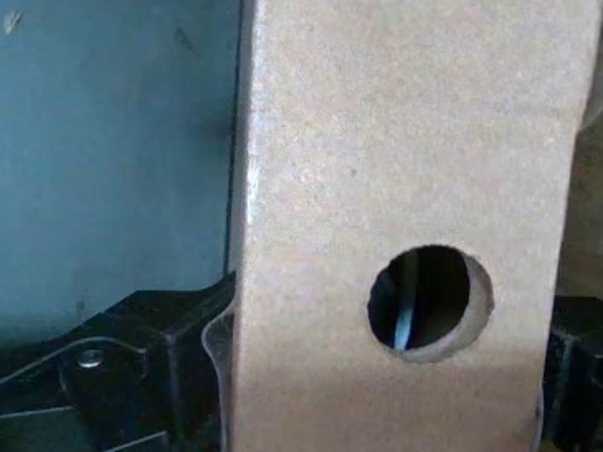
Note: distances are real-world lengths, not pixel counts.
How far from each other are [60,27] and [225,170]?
81 millimetres

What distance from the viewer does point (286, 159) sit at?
111mm

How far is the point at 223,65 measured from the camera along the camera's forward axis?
0.924ft

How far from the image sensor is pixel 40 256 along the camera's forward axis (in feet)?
0.952

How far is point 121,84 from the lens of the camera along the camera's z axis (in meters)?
0.277

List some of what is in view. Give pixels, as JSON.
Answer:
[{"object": "box", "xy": [413, 83]}]

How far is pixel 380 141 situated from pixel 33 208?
208 millimetres

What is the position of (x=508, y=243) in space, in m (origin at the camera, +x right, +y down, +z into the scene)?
(0.034, 0.003, 0.117)

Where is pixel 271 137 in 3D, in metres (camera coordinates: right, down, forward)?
(-0.004, -0.013, 0.110)

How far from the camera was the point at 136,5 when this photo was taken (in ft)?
0.884

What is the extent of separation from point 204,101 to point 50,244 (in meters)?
0.084

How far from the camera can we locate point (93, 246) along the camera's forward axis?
293 mm

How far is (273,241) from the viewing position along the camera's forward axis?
11.3cm

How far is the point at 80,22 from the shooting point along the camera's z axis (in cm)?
26.8
